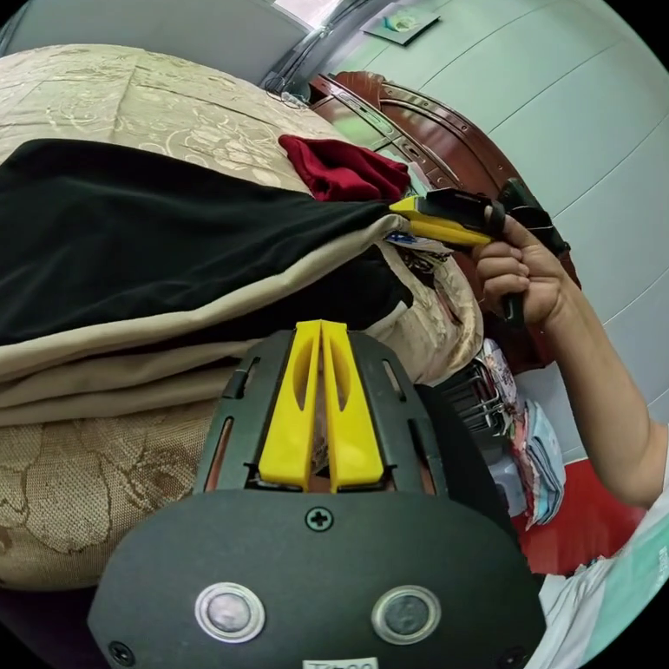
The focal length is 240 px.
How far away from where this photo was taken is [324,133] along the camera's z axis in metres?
1.100

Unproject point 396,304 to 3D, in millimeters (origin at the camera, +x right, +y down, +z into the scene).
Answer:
(97, -46, 377)

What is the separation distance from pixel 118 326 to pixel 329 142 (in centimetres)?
70.7

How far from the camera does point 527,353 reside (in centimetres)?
100.6

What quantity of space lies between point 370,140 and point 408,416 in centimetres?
160.0

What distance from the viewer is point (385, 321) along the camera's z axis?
34.6cm

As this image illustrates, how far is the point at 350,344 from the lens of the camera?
0.110 meters

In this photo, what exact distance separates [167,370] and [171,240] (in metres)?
0.143

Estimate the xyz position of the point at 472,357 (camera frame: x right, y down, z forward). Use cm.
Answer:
(51.7, 8.5, 83.8)

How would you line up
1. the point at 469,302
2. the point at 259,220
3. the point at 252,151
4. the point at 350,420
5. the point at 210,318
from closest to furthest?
1. the point at 350,420
2. the point at 210,318
3. the point at 259,220
4. the point at 252,151
5. the point at 469,302

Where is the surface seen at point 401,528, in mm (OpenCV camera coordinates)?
(16, 44, 45)

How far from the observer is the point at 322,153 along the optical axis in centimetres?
58.5

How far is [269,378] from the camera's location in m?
0.088

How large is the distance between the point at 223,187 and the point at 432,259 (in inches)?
29.91

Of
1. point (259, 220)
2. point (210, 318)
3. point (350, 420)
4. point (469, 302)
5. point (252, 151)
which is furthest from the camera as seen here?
point (469, 302)

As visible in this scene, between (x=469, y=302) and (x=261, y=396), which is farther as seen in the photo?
(x=469, y=302)

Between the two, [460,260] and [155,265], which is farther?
[460,260]

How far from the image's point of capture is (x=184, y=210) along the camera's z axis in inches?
8.73

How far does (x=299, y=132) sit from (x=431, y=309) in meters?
0.955

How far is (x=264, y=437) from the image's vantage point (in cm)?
7.0

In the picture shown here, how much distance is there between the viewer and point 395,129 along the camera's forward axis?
1.092 metres

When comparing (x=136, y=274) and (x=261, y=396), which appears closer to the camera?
(x=261, y=396)

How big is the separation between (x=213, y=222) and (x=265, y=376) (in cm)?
23.8
